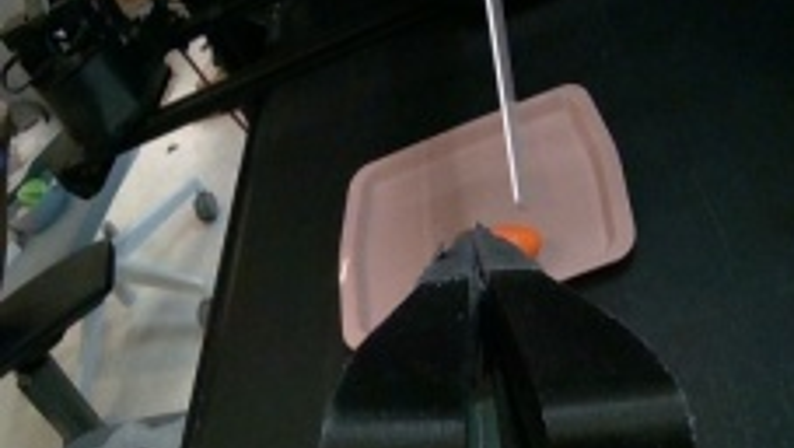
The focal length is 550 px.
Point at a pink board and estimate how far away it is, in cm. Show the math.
Pixel: (410, 204)
Edge pixels: (340, 253), (620, 165)
Size in pixels = √((620 - 340)² + (253 - 165)²) = 294 px
Physical size ≈ 23.2 cm
Distance from the camera = focal length × physical size / size in pixels = 550 × 23.2 / 294 = 43.4 cm
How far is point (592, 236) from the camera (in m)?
0.40
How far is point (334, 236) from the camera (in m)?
0.50
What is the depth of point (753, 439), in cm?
29.4
